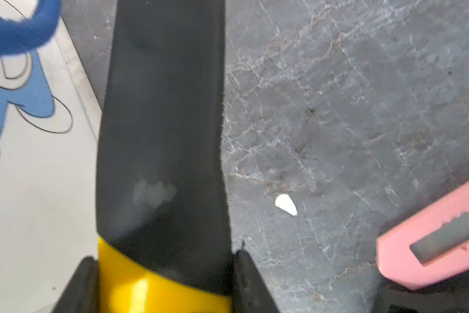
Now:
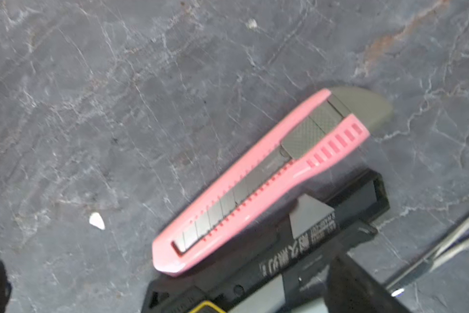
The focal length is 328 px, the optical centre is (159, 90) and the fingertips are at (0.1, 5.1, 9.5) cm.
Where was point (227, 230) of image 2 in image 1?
out of view
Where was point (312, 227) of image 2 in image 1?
out of view
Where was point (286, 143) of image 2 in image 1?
out of view
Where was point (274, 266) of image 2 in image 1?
out of view
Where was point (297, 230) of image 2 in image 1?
out of view
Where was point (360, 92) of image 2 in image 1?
out of view
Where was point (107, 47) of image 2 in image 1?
[299, 1]
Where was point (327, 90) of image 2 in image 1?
out of view
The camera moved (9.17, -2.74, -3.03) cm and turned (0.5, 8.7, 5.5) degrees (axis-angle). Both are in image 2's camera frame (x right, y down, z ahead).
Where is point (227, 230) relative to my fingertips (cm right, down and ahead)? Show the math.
Match in image 1: out of view, so can't triangulate
Depth by eye ≈ 19.5 cm
Right of the camera ≈ 4.0 cm
Down from the camera ≈ 7.8 cm
Offset = (right, down, depth) − fingertips = (4.0, 7.8, 19.5) − (0.1, 5.1, 9.5) = (3.9, 2.7, 10.0) cm
Would closing now pinch that exact spot? no
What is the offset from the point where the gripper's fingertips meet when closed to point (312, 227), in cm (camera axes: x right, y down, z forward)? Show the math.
Match in image 1: out of view, so can't triangulate
Depth by eye ≈ 18.1 cm
Right of the camera ≈ 8.4 cm
Down from the camera ≈ 7.1 cm
Offset = (right, down, depth) − fingertips = (8.4, 7.1, 18.1) − (0.1, 5.1, 9.5) = (8.3, 2.0, 8.6) cm
Would closing now pinch that exact spot? no
